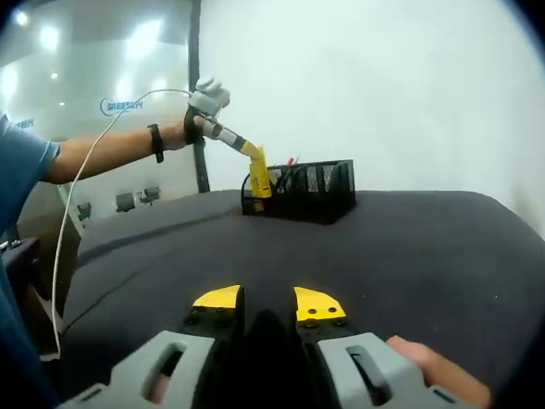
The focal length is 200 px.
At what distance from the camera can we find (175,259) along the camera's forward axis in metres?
0.238

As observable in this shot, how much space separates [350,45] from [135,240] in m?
0.778

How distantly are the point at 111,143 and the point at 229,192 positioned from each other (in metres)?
0.605

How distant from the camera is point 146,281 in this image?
180mm

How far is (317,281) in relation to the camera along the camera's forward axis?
16.7 cm

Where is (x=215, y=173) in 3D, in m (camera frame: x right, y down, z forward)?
(-0.311, -0.167, 1.022)

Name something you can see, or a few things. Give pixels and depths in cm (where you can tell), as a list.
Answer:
- holder (314,192)
- dark grey table (420,245): 18.3 cm

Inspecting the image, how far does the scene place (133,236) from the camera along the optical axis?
1.143 feet

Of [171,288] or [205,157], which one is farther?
[205,157]

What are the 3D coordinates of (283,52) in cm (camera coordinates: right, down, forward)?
(4.4, -57.5, 57.6)

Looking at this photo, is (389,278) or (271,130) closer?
(389,278)

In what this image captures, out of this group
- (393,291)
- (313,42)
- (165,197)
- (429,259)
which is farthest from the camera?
(165,197)

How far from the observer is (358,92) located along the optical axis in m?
0.471

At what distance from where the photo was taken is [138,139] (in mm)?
279

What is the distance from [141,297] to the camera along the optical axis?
150mm

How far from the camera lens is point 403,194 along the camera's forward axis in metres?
0.423

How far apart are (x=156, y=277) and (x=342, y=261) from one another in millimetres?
214

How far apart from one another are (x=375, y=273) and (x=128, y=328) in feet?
0.743
